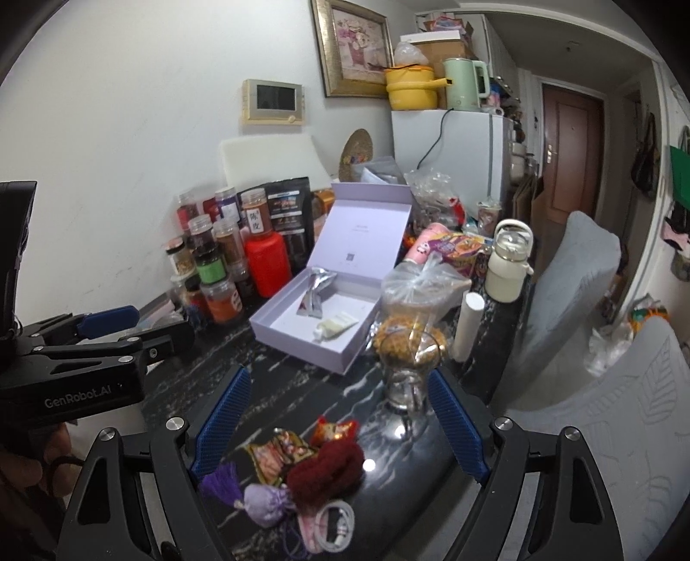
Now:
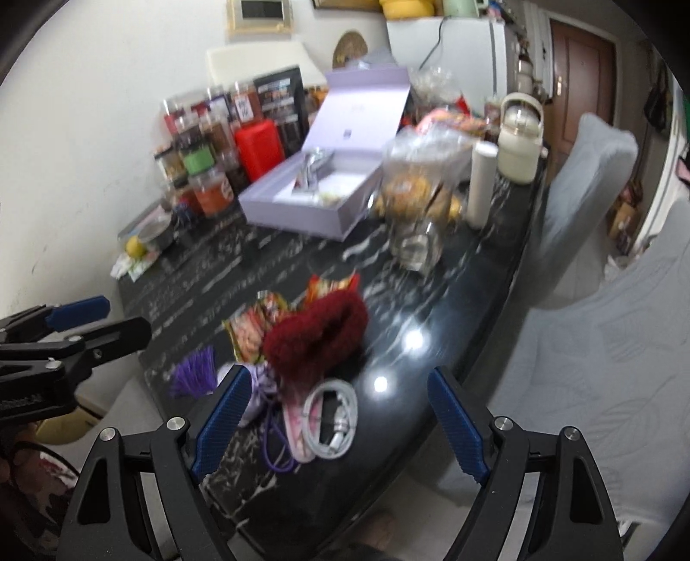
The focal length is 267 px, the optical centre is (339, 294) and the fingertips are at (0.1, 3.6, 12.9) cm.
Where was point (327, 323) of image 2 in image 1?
[335, 469]
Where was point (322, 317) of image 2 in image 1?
[332, 466]
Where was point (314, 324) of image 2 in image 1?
[326, 472]
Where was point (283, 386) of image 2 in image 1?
[299, 503]
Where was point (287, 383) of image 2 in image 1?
[303, 503]
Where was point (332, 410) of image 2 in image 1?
[335, 520]
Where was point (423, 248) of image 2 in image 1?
[411, 392]
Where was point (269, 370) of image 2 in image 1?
[289, 494]
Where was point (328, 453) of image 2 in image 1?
[333, 548]
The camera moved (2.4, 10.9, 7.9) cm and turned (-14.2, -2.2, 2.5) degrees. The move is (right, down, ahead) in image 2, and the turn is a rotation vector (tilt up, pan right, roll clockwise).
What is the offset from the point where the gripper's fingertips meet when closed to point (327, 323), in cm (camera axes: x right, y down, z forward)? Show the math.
In image 1: (335, 469)
Lens distortion: too large to triangulate
Estimated depth ~ 22.7 cm
Right of the camera = (x - centre x) * depth / focal length = (327 - 339) * 22.7 / 267 = -1.0 cm
Down from the camera = (y - centre y) * depth / focal length = (323 - 294) * 22.7 / 267 = 2.5 cm
Offset = (right, down, depth) - fingertips = (-1.0, 2.5, 22.7) - (0.1, 3.6, 12.9) = (-1.1, -1.1, 9.8) cm
Between the fingers? no
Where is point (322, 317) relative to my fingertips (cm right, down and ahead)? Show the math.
In image 1: (332, 466)
Lens distortion: too large to triangulate
Estimated depth ~ 22.2 cm
Right of the camera = (x - centre x) * depth / focal length = (322 - 339) * 22.2 / 267 = -1.4 cm
Down from the camera = (y - centre y) * depth / focal length = (317 - 294) * 22.2 / 267 = 1.9 cm
Offset = (right, down, depth) - fingertips = (-1.4, 1.9, 22.2) - (0.1, 3.6, 12.9) = (-1.5, -1.7, 9.3) cm
Between the fingers? no
